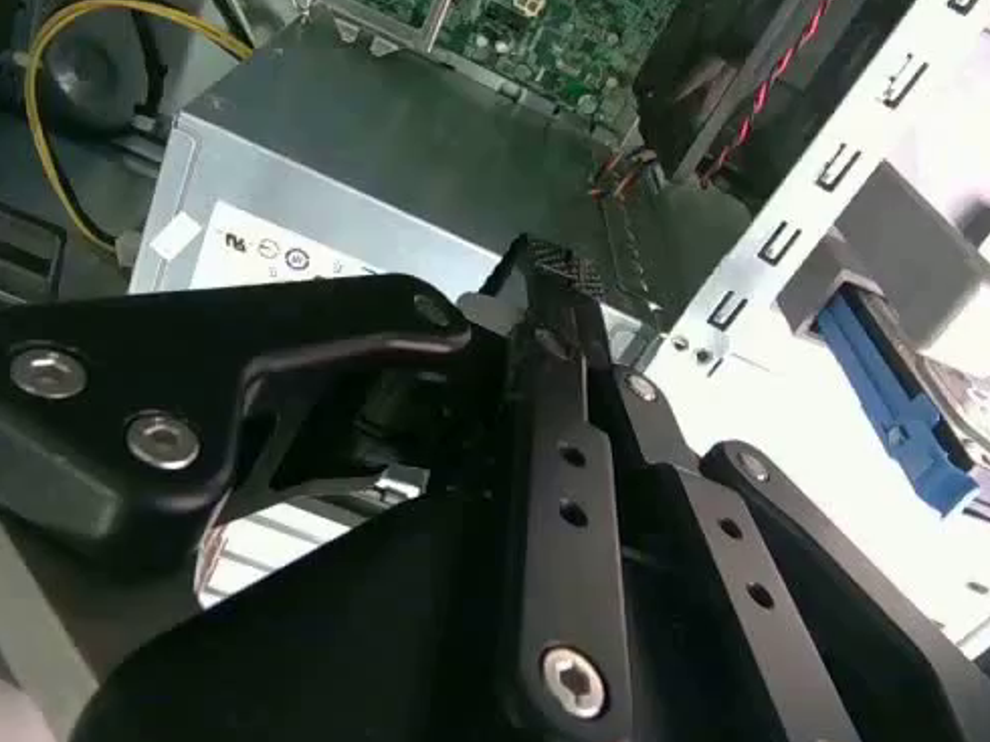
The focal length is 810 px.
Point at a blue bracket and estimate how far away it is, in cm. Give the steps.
Location: (906, 415)
Opposite edges: (869, 418), (916, 390)
Apparent span = √((916 - 869)² + (418 - 390)²) = 55 px
True span ≈ 1.9 cm
Depth = focal length × true span / apparent span = 810 × 1.9 / 55 = 28.0 cm
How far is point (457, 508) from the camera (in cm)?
8.9
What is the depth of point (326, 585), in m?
0.072
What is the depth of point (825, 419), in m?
0.441
